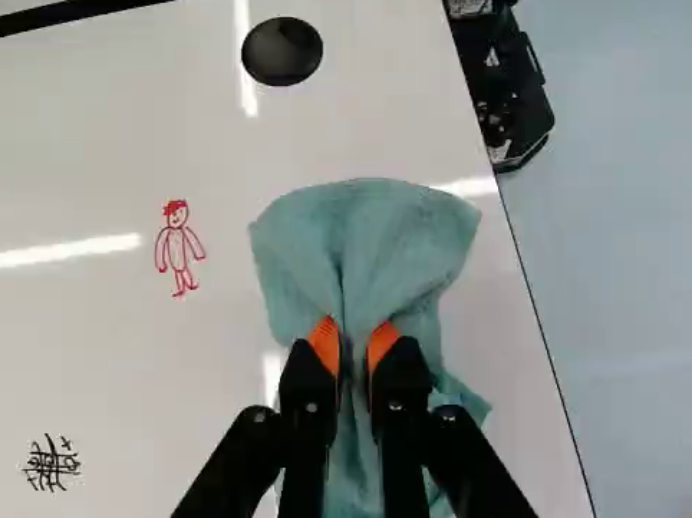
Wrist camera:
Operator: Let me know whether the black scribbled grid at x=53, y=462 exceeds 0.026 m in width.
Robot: Yes
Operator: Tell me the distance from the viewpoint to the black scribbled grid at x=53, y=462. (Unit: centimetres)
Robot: ~28.5 cm
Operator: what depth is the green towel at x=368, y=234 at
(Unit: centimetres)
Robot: ~18.0 cm
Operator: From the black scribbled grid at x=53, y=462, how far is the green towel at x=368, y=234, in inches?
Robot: ~13.3 in
